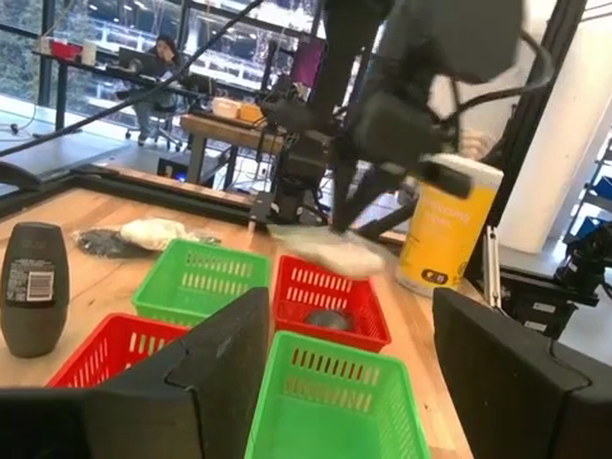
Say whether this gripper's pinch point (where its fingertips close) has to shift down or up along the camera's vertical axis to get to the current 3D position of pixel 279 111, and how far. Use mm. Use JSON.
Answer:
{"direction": "up", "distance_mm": 115}

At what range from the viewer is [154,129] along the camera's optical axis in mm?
3881

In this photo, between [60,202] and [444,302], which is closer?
[444,302]

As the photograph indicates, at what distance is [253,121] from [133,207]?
1.505 m

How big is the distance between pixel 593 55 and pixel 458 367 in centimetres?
486.4

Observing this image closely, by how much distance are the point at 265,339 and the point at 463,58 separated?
0.236 m

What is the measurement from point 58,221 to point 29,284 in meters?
0.307

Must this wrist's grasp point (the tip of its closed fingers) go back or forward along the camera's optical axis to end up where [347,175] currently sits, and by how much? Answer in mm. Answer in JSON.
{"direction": "forward", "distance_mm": 245}

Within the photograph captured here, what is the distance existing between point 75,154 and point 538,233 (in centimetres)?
448.1

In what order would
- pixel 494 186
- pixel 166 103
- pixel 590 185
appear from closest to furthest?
pixel 494 186
pixel 166 103
pixel 590 185

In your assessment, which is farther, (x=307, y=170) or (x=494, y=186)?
(x=307, y=170)

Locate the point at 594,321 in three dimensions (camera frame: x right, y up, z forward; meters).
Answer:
(2.132, -0.683, 2.943)

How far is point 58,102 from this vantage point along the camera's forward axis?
12.825 feet

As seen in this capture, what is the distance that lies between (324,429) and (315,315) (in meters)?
0.118

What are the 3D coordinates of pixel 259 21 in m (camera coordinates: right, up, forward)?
(-0.408, 1.838, 3.660)

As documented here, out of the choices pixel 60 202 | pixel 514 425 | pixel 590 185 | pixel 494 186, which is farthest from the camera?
pixel 590 185

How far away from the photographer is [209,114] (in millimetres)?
2083

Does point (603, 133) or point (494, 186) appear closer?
point (494, 186)

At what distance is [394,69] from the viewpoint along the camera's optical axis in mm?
326

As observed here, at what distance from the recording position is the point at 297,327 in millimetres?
369

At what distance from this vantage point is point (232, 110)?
2119 millimetres

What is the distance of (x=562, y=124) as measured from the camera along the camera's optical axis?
12.873 ft

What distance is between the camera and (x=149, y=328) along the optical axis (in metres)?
0.318

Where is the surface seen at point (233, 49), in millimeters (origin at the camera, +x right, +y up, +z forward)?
(-640, 1609, 3712)

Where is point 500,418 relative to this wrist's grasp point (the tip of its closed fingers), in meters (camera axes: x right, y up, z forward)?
(0.022, -0.014, -0.036)

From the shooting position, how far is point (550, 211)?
13.610 feet

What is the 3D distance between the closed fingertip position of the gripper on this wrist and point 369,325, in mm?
343
